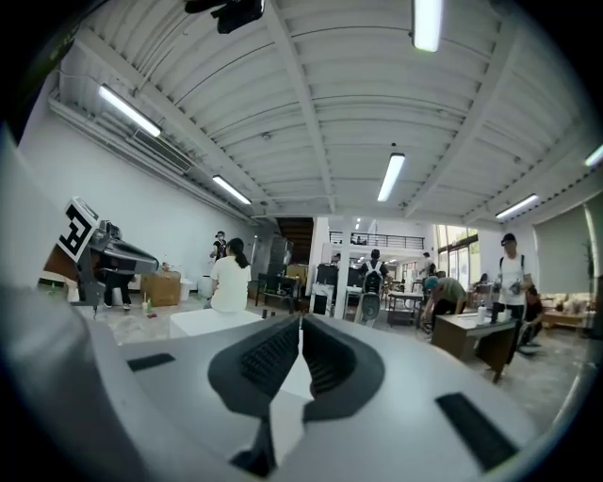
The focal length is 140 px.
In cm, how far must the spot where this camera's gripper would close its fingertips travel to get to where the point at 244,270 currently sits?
141.0

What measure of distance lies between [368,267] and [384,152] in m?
1.848

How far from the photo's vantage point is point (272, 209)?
4.075 m

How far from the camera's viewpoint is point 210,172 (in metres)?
2.449

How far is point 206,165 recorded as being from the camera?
2316mm

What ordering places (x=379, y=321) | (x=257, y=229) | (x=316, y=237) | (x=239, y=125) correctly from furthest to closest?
(x=257, y=229) → (x=316, y=237) → (x=379, y=321) → (x=239, y=125)

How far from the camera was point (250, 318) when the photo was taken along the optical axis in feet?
4.006

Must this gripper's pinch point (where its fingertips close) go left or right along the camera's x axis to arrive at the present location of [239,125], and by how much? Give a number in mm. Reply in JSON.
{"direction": "left", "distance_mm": 852}

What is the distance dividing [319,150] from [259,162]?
1.181 meters

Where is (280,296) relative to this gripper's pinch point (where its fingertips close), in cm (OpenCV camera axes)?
(-55.6, 124.7, 325.7)

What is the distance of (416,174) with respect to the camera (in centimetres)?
188.8

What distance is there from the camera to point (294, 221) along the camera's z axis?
4478mm

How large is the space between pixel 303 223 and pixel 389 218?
245.4cm

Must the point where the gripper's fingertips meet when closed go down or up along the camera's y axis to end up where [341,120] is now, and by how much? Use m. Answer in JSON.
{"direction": "up", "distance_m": 1.505}

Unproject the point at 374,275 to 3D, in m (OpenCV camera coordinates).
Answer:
(1.197, 0.539, 2.220)

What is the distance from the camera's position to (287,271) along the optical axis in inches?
148.43

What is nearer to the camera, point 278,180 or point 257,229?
point 278,180

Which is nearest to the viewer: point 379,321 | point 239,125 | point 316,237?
point 239,125

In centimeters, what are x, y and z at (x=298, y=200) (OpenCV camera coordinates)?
(-13.1, -111.4, 364.8)

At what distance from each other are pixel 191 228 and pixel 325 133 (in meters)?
3.611

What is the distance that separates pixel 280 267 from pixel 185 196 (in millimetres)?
3130

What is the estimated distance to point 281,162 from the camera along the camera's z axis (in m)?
2.254

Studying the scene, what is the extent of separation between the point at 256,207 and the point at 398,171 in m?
3.613

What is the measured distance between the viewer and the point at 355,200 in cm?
320.3

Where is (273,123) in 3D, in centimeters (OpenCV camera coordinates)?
(-37.9, -153.9, 149.6)

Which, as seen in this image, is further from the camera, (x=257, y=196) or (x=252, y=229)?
(x=252, y=229)

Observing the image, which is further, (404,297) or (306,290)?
(306,290)
